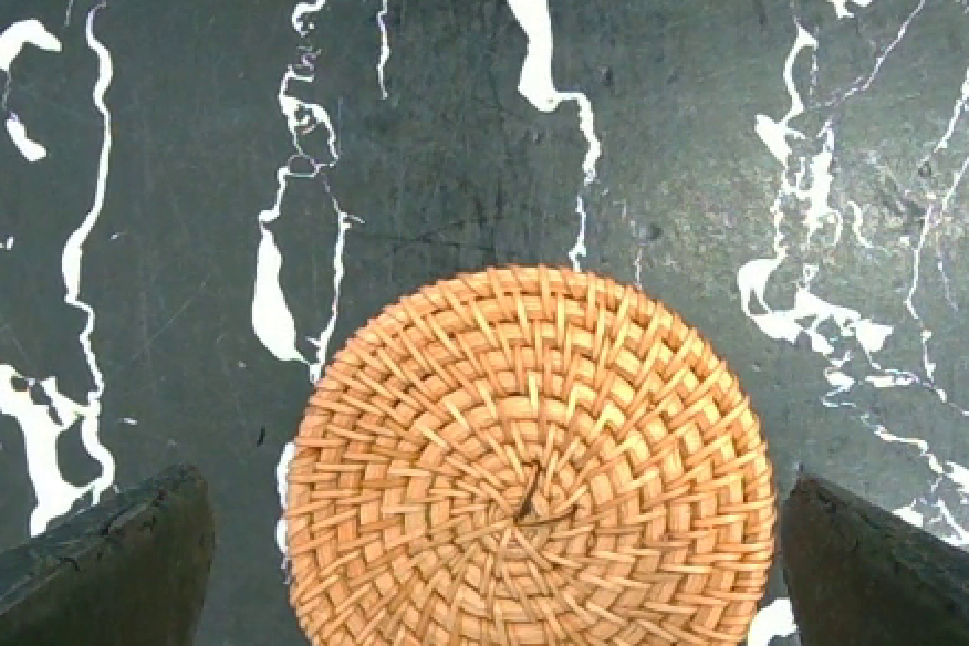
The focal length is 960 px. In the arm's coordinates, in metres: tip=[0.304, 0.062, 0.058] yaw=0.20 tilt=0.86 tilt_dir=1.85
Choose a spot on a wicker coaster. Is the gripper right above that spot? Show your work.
Wicker coaster: at (529, 485)
Going straight down, the gripper lands at: (514, 466)
Gap right in the image: about 0.002 m
Gap up in the image: about -0.004 m
Image right, in the arm's axes = (cos(yaw), sin(yaw)) = (cos(0.20), sin(0.20)) = (0.980, 0.199)
Image up, in the arm's axes = (-sin(yaw), cos(yaw)) = (-0.199, 0.980)
Move = gap right * image right + gap up * image up = 0.002 * (0.980, 0.199) + (-0.004) * (-0.199, 0.980) = (0.003, -0.004) m
Goal = tip + move = (0.304, 0.062) + (0.003, -0.004) = (0.307, 0.058) m
Distance to move = sqrt(0.003^2 + (-0.004)^2) = 0.005 m
Lined up (within 0.02 m)? 0.005 < 0.02, so yes
